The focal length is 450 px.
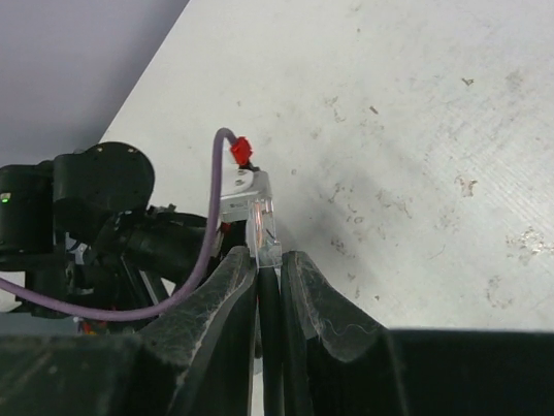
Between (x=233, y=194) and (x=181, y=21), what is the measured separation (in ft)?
1.454

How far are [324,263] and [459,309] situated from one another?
13.7 centimetres

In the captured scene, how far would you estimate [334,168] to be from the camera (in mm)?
469

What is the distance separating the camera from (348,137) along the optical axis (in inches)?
18.30

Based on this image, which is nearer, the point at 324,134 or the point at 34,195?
the point at 34,195

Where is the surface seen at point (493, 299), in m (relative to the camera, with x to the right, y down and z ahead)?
(0.172, 0.073, 0.355)

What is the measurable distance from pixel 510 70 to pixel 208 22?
42.8cm

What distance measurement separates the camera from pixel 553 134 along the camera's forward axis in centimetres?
34.8

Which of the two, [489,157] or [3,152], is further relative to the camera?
[3,152]

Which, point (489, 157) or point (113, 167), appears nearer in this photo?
point (113, 167)

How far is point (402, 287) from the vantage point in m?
0.402

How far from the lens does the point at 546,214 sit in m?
0.342

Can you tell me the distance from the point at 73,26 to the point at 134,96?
133 mm

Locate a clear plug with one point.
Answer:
(264, 228)

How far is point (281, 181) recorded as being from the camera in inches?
20.06

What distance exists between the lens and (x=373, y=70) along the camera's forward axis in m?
0.460

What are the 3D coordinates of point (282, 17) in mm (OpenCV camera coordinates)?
(7, -238, 553)

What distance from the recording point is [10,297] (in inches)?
20.00
